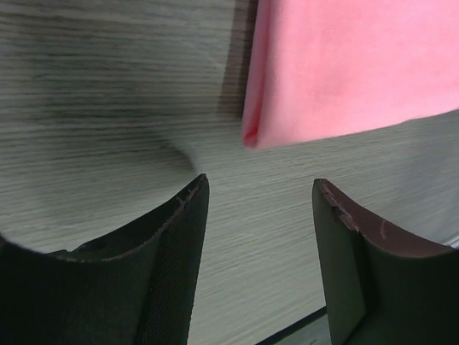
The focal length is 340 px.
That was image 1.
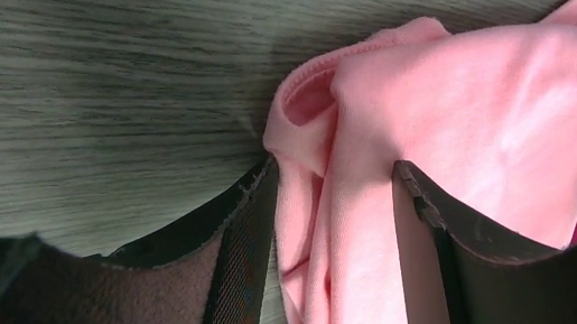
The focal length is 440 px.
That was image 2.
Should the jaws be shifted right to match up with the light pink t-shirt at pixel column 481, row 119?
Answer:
Yes.
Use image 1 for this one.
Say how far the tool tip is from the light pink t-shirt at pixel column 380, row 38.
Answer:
About 88mm.
